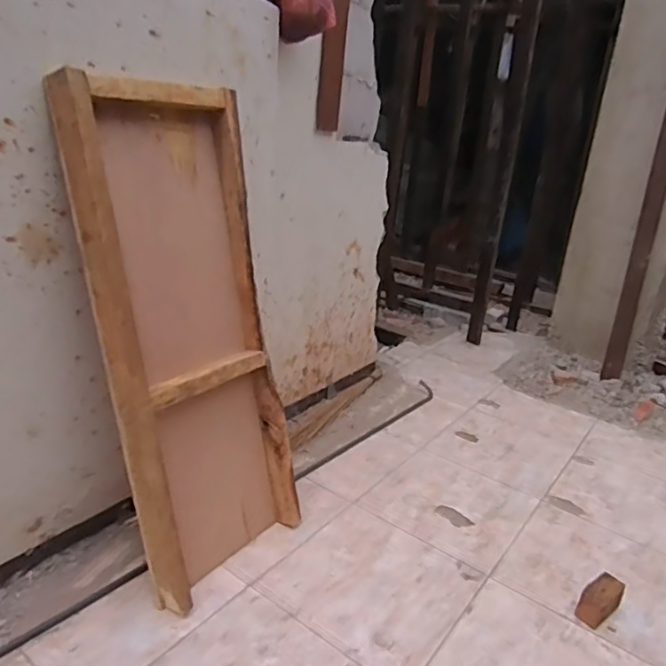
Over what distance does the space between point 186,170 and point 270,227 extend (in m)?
0.43

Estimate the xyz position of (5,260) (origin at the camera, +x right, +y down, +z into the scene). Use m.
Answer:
(-0.602, -0.133, 1.032)

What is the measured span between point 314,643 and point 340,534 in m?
0.35

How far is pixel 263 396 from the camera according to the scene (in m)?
1.42

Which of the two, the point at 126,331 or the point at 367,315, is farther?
the point at 367,315

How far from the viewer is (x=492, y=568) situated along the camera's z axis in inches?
54.23

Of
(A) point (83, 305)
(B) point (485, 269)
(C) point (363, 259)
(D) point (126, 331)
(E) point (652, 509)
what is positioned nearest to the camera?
(D) point (126, 331)

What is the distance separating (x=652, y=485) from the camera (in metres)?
1.81

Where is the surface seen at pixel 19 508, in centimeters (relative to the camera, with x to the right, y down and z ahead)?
(-66.9, 37.5, 120.0)

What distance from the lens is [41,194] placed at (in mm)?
1052

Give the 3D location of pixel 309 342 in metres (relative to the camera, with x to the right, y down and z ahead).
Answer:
(-0.084, 0.033, 2.000)

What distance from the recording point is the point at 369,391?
7.439 feet

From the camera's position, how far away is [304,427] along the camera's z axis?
76.62 inches

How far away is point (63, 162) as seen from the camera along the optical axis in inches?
40.57

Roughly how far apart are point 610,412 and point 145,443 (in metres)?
1.94

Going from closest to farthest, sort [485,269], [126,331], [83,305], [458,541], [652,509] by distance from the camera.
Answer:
[126,331]
[83,305]
[458,541]
[652,509]
[485,269]

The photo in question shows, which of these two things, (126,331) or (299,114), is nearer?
(126,331)

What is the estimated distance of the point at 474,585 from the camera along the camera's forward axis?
4.342ft

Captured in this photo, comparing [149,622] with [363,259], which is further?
[363,259]

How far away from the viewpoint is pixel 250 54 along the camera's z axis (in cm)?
136.4

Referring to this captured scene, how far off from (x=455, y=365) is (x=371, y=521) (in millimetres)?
1249

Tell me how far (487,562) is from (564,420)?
3.198 feet

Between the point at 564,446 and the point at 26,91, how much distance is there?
189.1 centimetres
